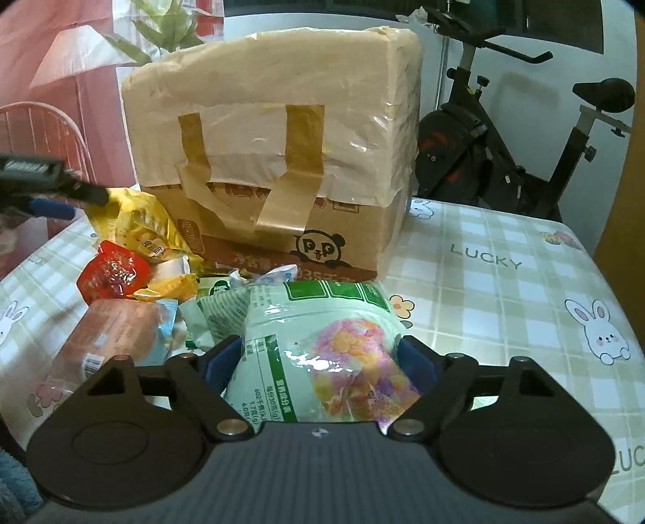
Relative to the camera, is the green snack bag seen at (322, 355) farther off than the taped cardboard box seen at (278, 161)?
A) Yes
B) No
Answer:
B)
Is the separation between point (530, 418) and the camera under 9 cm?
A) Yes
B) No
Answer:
A)
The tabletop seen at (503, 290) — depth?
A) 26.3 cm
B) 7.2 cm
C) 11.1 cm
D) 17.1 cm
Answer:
A)
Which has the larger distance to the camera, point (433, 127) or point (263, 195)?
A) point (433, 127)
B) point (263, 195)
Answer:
A)
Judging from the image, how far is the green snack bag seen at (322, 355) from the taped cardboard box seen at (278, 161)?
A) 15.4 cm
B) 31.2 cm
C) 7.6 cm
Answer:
A)
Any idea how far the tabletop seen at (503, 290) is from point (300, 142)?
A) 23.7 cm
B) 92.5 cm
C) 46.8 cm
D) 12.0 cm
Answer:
A)
